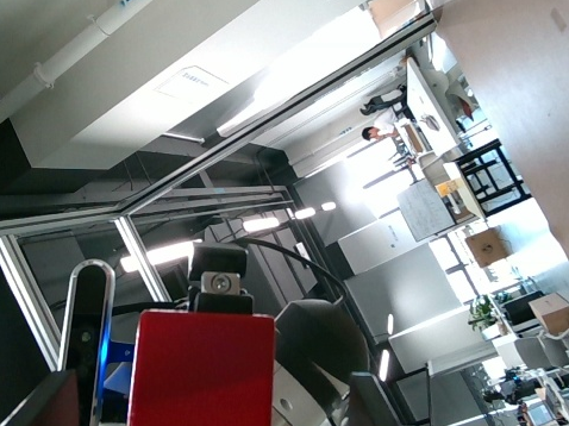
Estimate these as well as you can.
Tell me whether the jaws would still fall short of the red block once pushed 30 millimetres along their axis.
No.
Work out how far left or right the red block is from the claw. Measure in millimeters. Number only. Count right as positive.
-6
